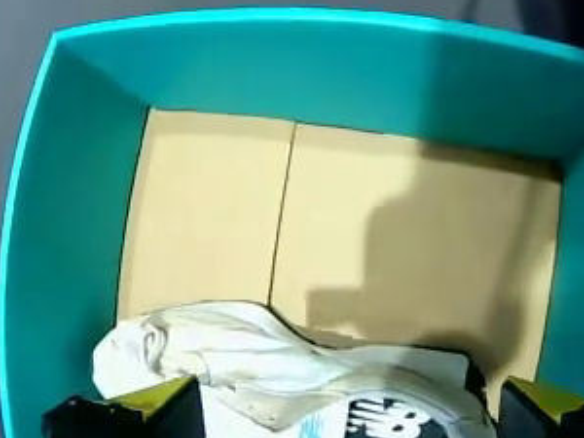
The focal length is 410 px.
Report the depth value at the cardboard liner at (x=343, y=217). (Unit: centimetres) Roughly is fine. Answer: 31 cm
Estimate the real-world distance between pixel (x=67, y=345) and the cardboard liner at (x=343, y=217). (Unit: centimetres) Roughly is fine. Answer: 24 cm
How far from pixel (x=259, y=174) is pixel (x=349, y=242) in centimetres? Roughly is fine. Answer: 9 cm
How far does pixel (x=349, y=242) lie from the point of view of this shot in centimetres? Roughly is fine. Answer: 30 cm
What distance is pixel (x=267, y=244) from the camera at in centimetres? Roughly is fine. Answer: 32 cm
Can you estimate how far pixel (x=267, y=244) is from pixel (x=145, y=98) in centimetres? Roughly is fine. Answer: 17 cm
